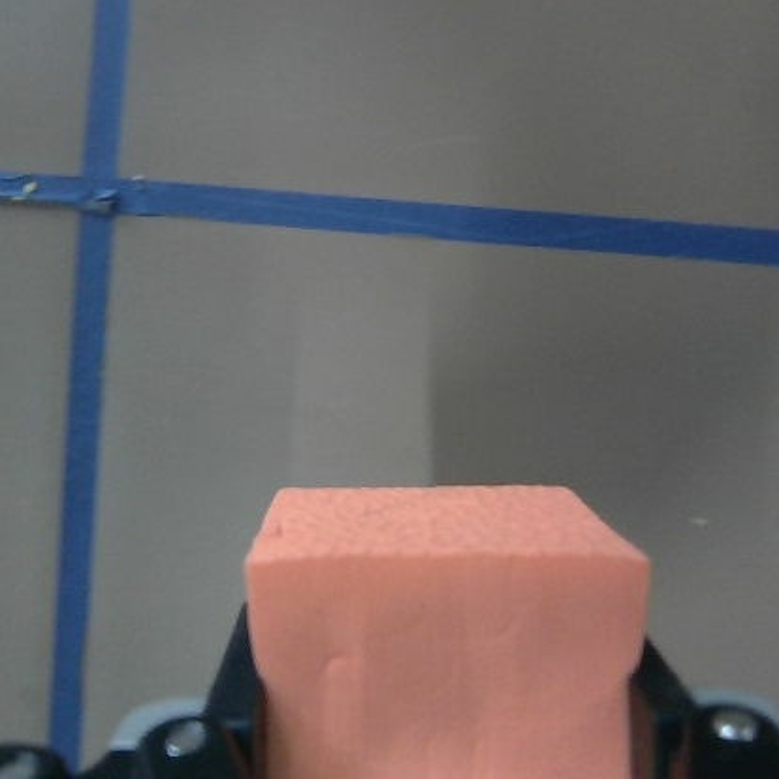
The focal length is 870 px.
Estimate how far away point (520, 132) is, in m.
0.239
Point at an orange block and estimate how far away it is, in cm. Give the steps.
Pixel: (450, 633)
Edge pixels: (251, 632), (642, 632)
Size in the image = 642 - 251 = 391 px
Physical size ≈ 5.8 cm
Distance from the camera = focal length · physical size / size in the image = 870 · 5.8 / 391 = 12.9 cm
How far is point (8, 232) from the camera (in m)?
0.245
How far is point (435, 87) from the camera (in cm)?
23.9
